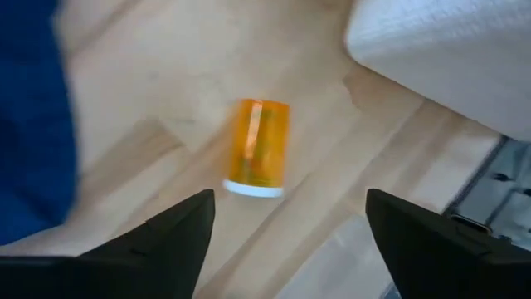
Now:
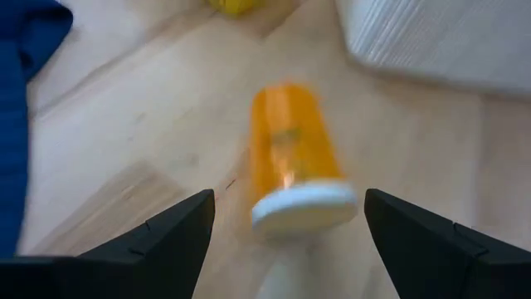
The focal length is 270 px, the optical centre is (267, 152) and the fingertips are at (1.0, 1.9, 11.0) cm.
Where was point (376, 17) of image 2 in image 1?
[373, 37]
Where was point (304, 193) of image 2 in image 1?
[255, 191]
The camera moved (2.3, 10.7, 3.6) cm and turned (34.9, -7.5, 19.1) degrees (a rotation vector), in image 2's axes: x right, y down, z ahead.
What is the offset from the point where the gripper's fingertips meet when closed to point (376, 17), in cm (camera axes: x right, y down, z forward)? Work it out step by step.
Match in image 1: (373, 37)
Lens distortion: small
With the camera's turn undone = (373, 37) rotated by (-34.9, 7.5, -19.1) degrees = (388, 172)
Shift in y = 172 − 17 = 155 px
Pixels from centre = 172 − 152 = 20 px
Depth = (focal length × move down − pixels from centre × move ahead) ÷ shift = (270 × 10.7 − 20 × 3.6) ÷ 155 = (2889 − 72) ÷ 155 = 2817 ÷ 155 = 18.2 cm
Right of the camera = (x − centre x) × depth ÷ focal length = (376 − 267) × 18.2 ÷ 270 = 7.3 cm
Down from the camera = (y − centre y) × depth ÷ focal length = (17 − 152) × 18.2 ÷ 270 = -9.1 cm
From the fingertips = (right, down, depth) − fingertips = (7.3, -9.1, 18.2) − (1.0, 1.9, 11.0) = (6.3, -11.0, 7.2) cm
Would the fingertips close on that exact spot? no
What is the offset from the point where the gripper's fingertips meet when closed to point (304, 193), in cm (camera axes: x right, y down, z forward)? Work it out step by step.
Match in image 1: (255, 191)
Lens distortion: small
With the camera's turn undone = (255, 191) rotated by (-34.9, 7.5, -19.1) degrees = (346, 398)
Shift in y = 398 − 193 = 205 px
Pixels from centre = 398 − 152 = 246 px
Depth = (focal length × move down − pixels from centre × move ahead) ÷ shift = (270 × 10.7 − 246 × 3.6) ÷ 205 = (2889 − 885.6) ÷ 205 = 2003.4 ÷ 205 = 9.8 cm
Right of the camera = (x − centre x) × depth ÷ focal length = (304 − 267) × 9.8 ÷ 270 = 1.3 cm
Down from the camera = (y − centre y) × depth ÷ focal length = (193 − 152) × 9.8 ÷ 270 = 1.5 cm
From the fingertips = (right, down, depth) − fingertips = (1.3, 1.5, 9.8) − (1.0, 1.9, 11.0) = (0.3, -0.4, -1.2) cm
Would the fingertips close on that exact spot? yes
